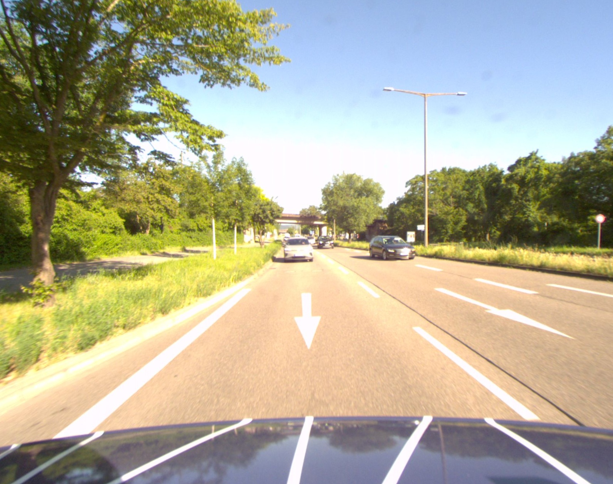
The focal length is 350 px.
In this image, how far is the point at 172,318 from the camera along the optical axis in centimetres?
674

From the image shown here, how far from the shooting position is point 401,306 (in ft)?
30.8

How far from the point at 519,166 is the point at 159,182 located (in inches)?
1694

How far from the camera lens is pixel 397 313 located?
28.3 ft

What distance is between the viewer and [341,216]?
4683 cm

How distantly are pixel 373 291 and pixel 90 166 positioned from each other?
8951 millimetres

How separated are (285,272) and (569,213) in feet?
98.7

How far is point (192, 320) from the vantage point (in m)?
7.28

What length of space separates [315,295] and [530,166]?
143 ft

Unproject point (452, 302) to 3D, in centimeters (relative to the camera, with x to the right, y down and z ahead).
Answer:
(418, 172, 999)

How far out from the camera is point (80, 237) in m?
19.3

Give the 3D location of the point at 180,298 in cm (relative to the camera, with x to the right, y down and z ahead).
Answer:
(-295, 131, 821)

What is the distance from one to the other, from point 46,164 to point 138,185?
2569cm

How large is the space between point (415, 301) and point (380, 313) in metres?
1.96

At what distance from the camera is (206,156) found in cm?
737

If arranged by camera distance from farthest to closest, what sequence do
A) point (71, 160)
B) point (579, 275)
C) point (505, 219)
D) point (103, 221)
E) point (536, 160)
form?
point (505, 219) > point (536, 160) > point (103, 221) > point (579, 275) > point (71, 160)

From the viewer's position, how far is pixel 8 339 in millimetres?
4799

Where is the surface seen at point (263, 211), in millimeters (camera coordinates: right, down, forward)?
(-4477, -3127, 36340)

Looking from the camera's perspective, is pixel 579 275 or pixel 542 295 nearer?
pixel 542 295

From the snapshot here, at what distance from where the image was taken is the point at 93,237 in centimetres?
2136

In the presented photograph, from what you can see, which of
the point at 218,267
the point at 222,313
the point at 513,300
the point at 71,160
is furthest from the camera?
the point at 218,267

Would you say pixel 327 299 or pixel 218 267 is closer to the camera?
pixel 327 299

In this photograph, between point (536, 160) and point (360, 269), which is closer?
point (360, 269)
